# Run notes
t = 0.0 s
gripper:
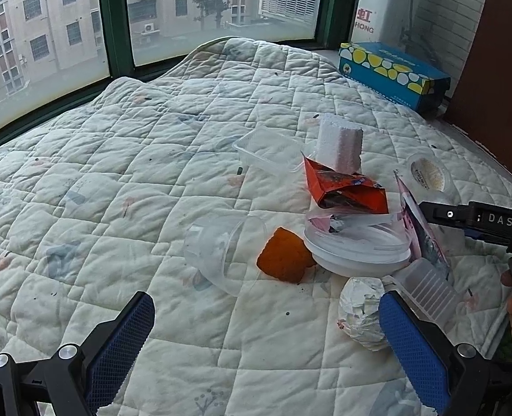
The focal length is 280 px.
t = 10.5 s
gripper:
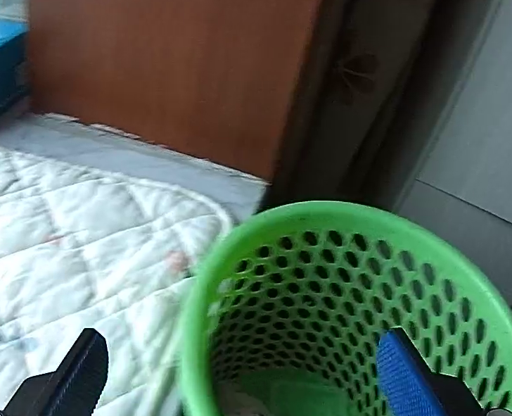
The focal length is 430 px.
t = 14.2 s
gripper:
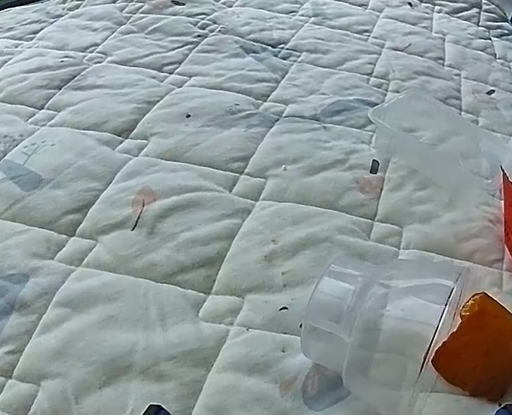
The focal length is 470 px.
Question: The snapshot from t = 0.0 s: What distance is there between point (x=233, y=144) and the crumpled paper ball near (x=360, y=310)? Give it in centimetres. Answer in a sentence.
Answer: Taking depth into account, point (x=233, y=144) and the crumpled paper ball near (x=360, y=310) are 26.9 cm apart.

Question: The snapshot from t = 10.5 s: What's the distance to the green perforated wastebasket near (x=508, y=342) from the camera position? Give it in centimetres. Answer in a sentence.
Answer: The distance between the lens and the green perforated wastebasket near (x=508, y=342) is 29.6 cm.

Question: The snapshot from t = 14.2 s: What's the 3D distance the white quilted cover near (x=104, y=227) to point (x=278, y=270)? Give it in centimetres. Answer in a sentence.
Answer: The segment joining the white quilted cover near (x=104, y=227) and point (x=278, y=270) has a length of 9.0 cm.

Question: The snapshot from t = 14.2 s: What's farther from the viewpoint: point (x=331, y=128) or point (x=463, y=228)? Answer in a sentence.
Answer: In terms of distance to the camera, between point (x=331, y=128) and point (x=463, y=228) the larger belongs to point (x=331, y=128).

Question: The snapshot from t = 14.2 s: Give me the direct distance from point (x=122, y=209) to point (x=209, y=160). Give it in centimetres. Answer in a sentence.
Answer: The straight-line distance between point (x=122, y=209) and point (x=209, y=160) is 5.9 cm.

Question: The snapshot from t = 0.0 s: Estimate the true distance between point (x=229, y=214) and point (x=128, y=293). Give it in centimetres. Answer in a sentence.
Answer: Point (x=229, y=214) and point (x=128, y=293) sit about 12.8 cm from each other.

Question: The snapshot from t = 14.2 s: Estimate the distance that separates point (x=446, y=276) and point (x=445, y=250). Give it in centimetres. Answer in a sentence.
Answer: The actual distance between point (x=446, y=276) and point (x=445, y=250) is close to 1.7 cm.

